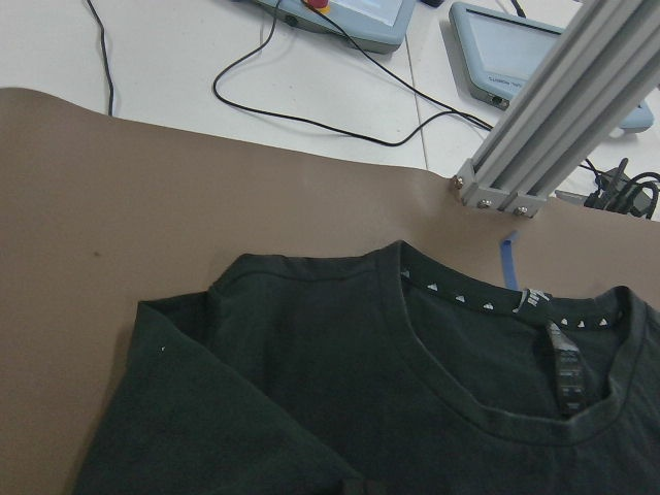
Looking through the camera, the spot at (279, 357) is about 10.5 inches away.
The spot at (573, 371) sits 12.0 inches from the camera.
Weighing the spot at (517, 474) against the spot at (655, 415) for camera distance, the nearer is the spot at (517, 474).
